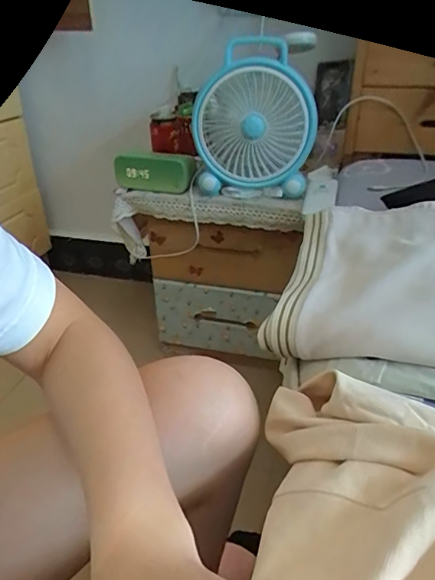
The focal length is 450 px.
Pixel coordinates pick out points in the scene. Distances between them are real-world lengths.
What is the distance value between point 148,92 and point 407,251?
87.9 cm

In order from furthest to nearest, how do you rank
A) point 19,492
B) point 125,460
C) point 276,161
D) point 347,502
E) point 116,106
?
point 116,106 → point 276,161 → point 19,492 → point 347,502 → point 125,460

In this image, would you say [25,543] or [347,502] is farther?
[25,543]

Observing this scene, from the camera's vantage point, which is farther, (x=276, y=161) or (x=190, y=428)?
(x=276, y=161)

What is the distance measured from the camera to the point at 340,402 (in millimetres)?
335

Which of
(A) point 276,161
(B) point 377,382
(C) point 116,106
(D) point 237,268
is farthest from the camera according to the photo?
(C) point 116,106

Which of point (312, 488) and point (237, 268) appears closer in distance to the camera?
point (312, 488)

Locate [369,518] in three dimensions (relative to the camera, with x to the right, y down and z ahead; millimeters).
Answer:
(90, 135, 266)

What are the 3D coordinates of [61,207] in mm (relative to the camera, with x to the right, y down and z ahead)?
(-472, -249, 1361)

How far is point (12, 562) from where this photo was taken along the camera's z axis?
1.083 feet

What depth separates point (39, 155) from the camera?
1342 mm

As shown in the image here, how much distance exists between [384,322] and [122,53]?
108.1 centimetres

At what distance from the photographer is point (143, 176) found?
0.84 m

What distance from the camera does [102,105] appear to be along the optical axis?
1.23 m

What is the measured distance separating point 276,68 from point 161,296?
512 millimetres

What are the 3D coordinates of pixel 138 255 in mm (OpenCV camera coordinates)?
(-161, -69, 913)

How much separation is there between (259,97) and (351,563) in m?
0.66

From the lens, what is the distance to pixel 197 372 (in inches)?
13.72

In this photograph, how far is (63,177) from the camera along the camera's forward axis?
52.83 inches

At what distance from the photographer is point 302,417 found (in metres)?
0.35

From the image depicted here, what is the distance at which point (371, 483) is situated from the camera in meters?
0.28

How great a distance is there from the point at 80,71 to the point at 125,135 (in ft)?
0.80

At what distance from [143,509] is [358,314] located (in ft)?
0.87
